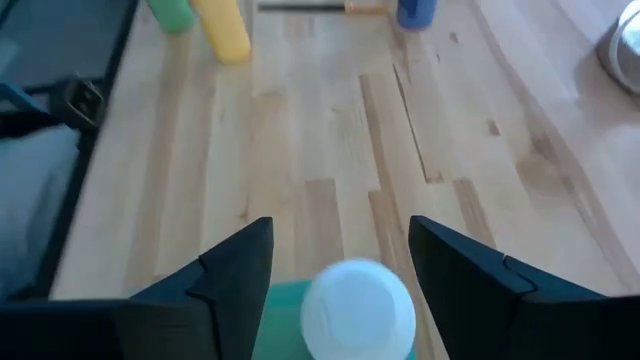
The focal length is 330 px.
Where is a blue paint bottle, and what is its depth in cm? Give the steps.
Pixel: (414, 15)
Edges: (396, 15), (433, 15)
Apparent size = 433 - 396 = 37 px
Physical size ~ 4.6 cm
Distance = focal length * physical size / apparent size = 330 * 4.6 / 37 = 41.0 cm
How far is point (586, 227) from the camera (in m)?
0.278
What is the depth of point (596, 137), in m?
0.318
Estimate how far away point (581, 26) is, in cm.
39.1
